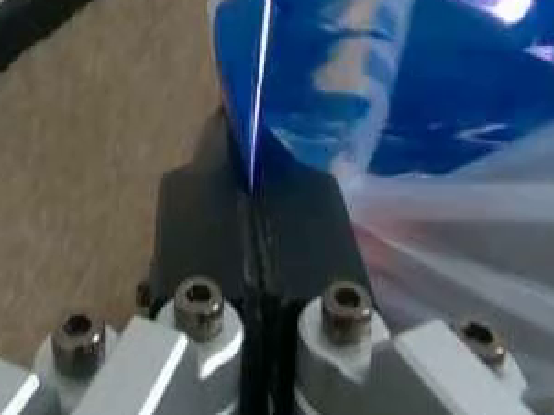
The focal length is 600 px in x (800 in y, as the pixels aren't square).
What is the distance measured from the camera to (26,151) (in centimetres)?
40.9

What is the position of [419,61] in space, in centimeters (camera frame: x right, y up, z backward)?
(3.6, 2.9, -16.3)

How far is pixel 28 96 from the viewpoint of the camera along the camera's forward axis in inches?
16.38

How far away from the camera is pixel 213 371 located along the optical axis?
0.291ft

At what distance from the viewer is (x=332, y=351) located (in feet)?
0.304

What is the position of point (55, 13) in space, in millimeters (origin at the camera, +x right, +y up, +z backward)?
(-163, 107, -415)

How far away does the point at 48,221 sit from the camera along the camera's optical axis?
404mm

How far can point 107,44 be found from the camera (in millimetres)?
440

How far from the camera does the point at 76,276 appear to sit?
0.402 m

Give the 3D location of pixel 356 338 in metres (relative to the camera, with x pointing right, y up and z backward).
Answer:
(0.011, -0.015, -0.094)

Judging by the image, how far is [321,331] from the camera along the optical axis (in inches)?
3.72

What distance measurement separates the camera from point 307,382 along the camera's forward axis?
0.313ft
